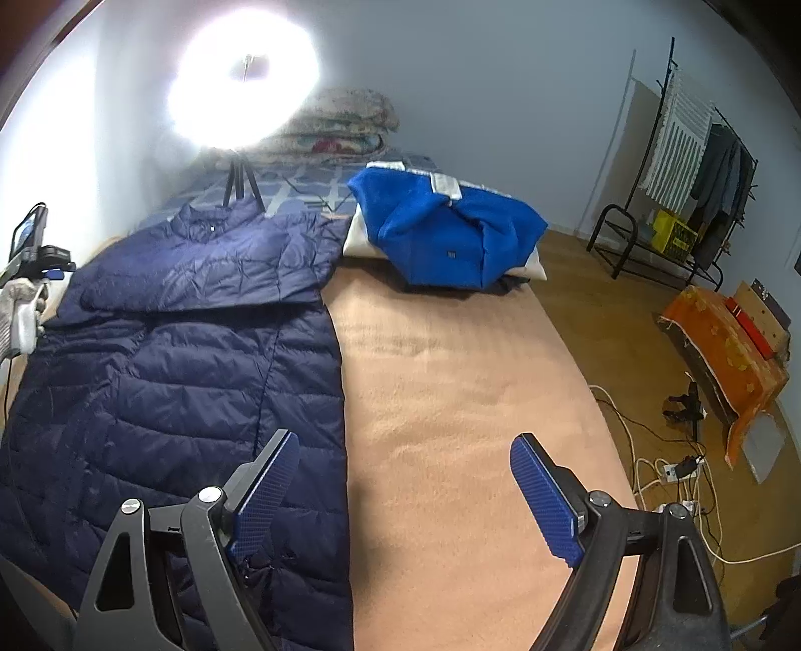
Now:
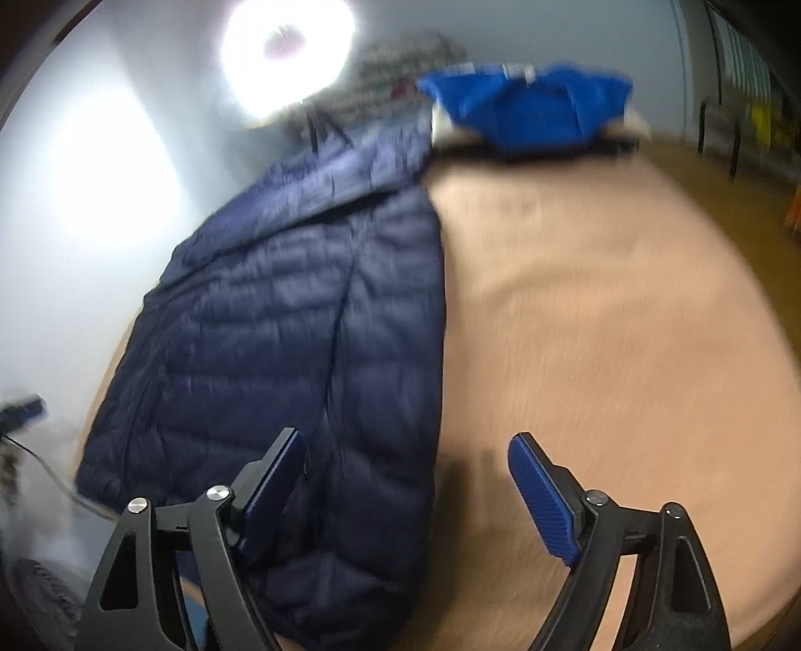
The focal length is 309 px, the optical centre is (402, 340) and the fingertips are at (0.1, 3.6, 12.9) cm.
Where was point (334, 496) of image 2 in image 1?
[277, 598]
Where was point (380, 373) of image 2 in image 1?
[300, 513]
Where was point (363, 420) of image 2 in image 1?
[291, 548]
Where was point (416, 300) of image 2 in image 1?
[322, 441]
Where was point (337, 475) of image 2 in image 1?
[277, 582]
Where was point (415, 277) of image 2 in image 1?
[319, 416]
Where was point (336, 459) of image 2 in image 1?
[274, 570]
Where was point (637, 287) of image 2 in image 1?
[500, 435]
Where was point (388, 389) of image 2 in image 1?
[308, 524]
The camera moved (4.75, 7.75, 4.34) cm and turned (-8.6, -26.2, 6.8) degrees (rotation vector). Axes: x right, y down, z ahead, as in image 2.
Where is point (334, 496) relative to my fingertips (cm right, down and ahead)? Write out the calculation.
In image 1: (277, 598)
Lens distortion: too large to triangulate
Depth ≈ 14.8 cm
Right of the camera ≈ -3.7 cm
Down from the camera ≈ 8.4 cm
Offset = (right, down, depth) − fingertips = (-3.7, 8.4, 14.8) − (0.1, 3.6, 12.9) = (-3.8, 4.8, 1.9) cm
Would closing now pinch that exact spot? no
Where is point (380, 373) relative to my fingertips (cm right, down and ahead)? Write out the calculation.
In image 1: (300, 513)
Lens distortion: too large to triangulate
Depth ≈ 17.7 cm
Right of the camera = (x − centre x) × depth ÷ focal length = (380 − 402) × 17.7 ÷ 309 = -1.3 cm
Down from the camera = (y − centre y) × depth ÷ focal length = (373 − 340) × 17.7 ÷ 309 = 1.9 cm
Offset = (right, down, depth) − fingertips = (-1.3, 1.9, 17.7) − (0.1, 3.6, 12.9) = (-1.4, -1.7, 4.8) cm
Would closing now pinch that exact spot? no
